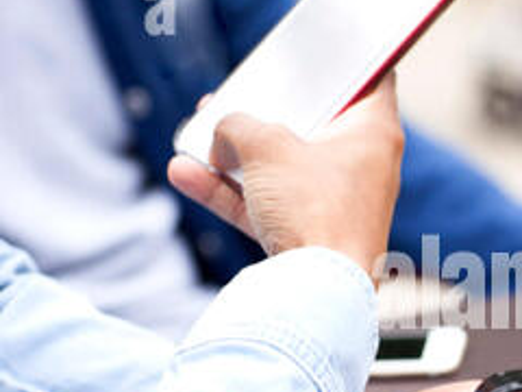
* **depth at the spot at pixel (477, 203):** 54 inches
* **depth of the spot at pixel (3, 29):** 45 inches
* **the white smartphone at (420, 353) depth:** 42 inches
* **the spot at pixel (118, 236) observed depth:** 47 inches
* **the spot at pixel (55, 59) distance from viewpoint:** 46 inches
